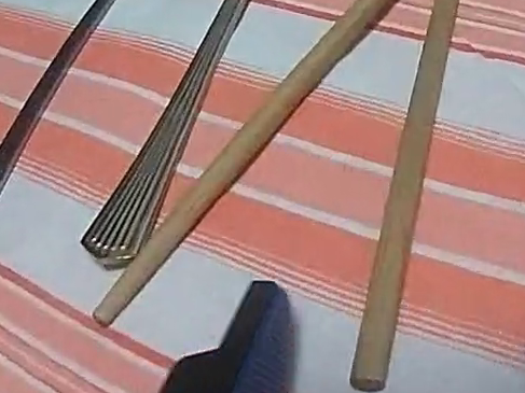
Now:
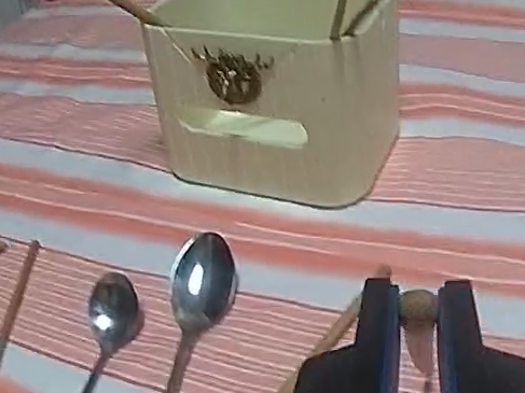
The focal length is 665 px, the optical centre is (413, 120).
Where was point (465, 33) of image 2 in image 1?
out of view
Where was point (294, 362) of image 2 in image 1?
out of view
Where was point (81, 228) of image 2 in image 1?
out of view
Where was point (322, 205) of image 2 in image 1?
out of view
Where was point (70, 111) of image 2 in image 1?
out of view
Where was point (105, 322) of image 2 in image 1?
out of view
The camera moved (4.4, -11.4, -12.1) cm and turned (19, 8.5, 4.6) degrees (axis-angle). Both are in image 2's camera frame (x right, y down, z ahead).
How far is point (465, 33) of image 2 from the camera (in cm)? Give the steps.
Same point in image 1: out of view, so can't triangulate
Depth by eye: about 69.2 cm
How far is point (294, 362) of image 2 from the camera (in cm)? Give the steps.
Same point in image 1: out of view, so can't triangulate
Depth by eye: about 34.2 cm
